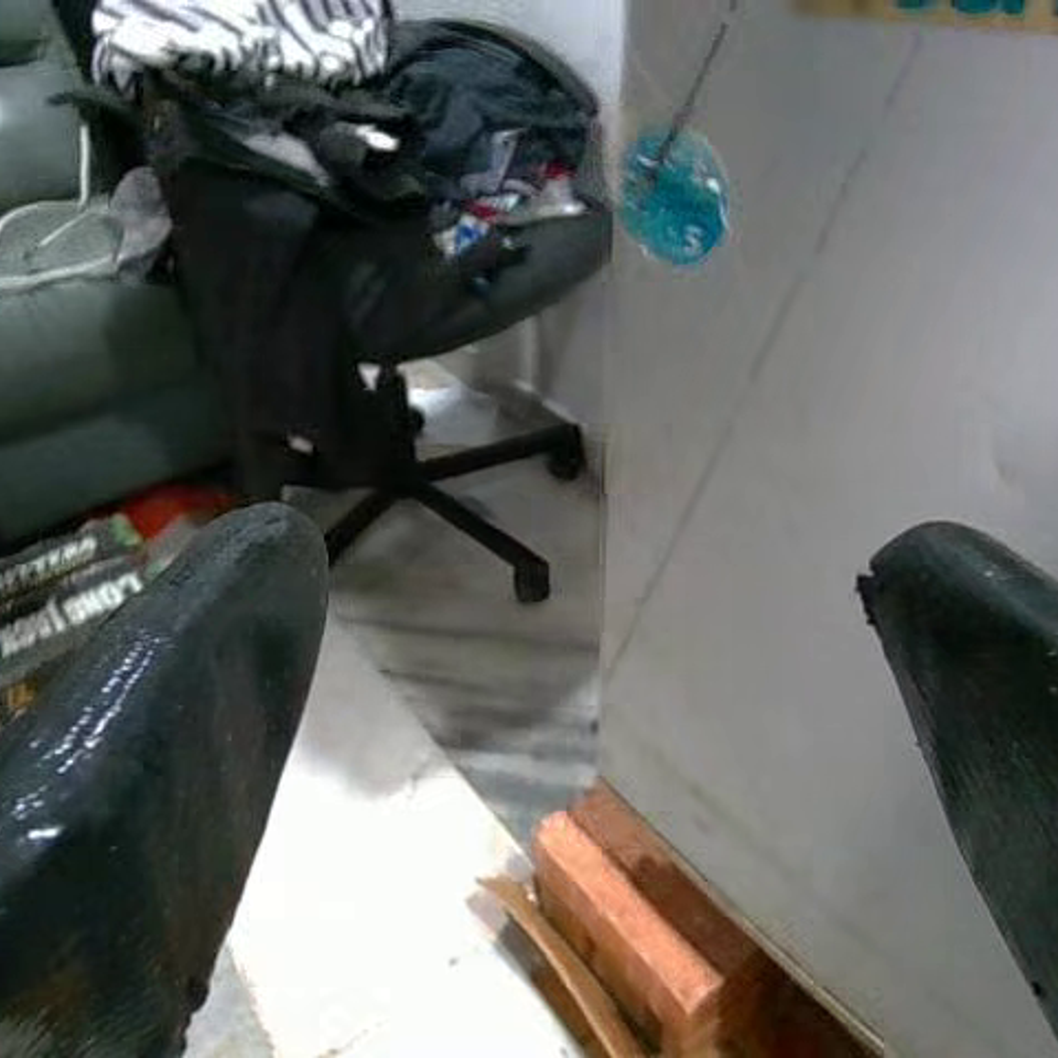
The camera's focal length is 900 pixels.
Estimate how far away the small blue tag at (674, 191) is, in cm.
38.5
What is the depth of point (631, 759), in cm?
62.4
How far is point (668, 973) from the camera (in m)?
0.700
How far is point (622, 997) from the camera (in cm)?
75.7
